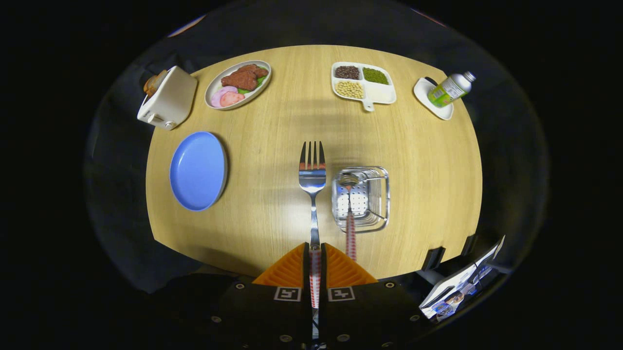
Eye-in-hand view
Q1. I want to know how far the blue plate located at (x=198, y=171) is from the camera. Answer in cm.
A1. 31.8

Q2. Where along the depth axis is the steel fork located at (x=312, y=169), counting from the camera in cm?
A2. 14.5

Q3. the depth at the point at (x=402, y=86) in cm?
A3. 31.8

Q4. Depth check: which is nearer the camera, the wooden table located at (x=273, y=127) or the point at (x=320, y=168)?
A4. point at (x=320, y=168)

Q5. Depth of the point at (x=408, y=214) from the viewer in cm?
A5. 30.7

